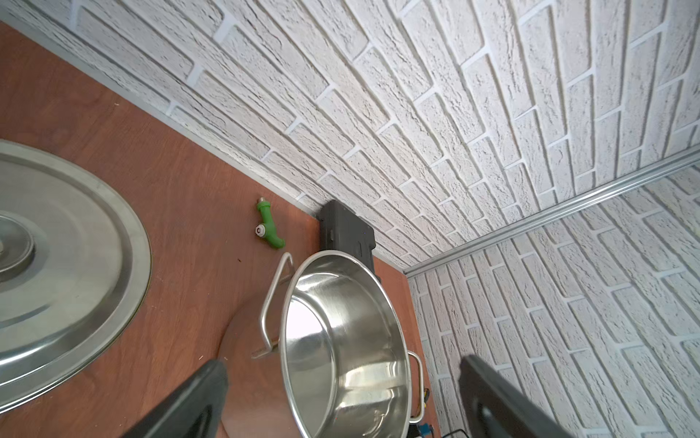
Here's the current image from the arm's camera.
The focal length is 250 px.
To bring the fingertips to the steel pot seen at (324, 382), the gripper must move two inches left, fifteen inches down and nine inches forward.
Moving straight along its axis, the tool tip reaches the level of the lid seen at (74, 241) after seven inches.
To reach the small green fitting seen at (266, 230), the hand has to go left.
Centering the tool tip on the lid seen at (74, 241) calls for a sideways translation of twelve inches left.
The distance from the camera to the small green fitting seen at (266, 230) is nineteen inches.
